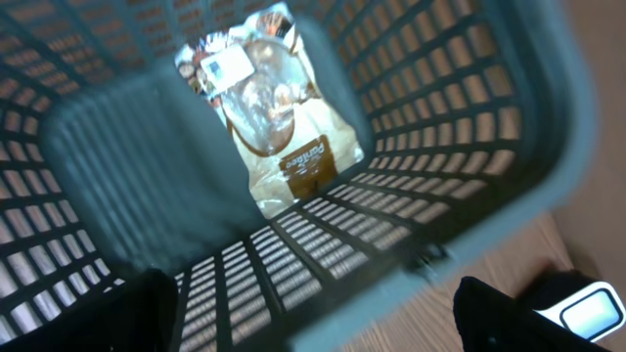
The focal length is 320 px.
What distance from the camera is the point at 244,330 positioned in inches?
7.83

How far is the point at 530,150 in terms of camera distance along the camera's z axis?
215mm

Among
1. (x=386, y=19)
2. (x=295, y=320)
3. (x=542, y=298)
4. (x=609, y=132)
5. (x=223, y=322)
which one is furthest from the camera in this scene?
(x=542, y=298)

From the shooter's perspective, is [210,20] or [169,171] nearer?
[210,20]

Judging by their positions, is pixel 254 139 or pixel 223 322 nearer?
pixel 223 322

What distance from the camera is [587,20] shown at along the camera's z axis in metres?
0.415

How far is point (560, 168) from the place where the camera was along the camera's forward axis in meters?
0.195

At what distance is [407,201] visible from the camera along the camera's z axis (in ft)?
0.869

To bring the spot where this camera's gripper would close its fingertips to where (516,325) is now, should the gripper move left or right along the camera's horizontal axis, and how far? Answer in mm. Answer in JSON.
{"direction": "right", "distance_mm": 45}

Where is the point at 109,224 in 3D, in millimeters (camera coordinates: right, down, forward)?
(-234, 54, 359)

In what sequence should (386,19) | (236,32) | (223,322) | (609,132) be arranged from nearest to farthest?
(223,322)
(386,19)
(236,32)
(609,132)

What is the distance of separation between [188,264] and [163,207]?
73 millimetres

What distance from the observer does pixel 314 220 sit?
32.3cm

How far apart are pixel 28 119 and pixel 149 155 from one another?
0.112m

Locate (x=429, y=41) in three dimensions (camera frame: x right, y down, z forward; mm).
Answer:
(103, -121, 281)

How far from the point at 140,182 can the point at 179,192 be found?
4.4 cm

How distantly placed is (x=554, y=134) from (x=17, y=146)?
0.443m

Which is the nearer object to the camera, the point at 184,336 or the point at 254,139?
the point at 184,336

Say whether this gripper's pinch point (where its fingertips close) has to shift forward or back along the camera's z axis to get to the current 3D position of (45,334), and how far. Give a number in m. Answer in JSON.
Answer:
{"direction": "back", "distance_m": 0.037}

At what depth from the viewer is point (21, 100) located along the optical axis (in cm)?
28.8

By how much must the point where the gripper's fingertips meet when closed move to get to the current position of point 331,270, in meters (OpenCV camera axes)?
(0.012, 0.030, 0.121)

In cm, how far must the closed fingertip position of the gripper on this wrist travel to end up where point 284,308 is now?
11.6

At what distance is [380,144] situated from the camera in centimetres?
41.5

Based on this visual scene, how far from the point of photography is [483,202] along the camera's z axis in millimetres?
205

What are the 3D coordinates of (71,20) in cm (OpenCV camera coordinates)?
(-18.7, -12.1, 24.3)

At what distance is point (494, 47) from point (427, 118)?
0.108 m

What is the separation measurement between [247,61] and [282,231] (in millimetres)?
194
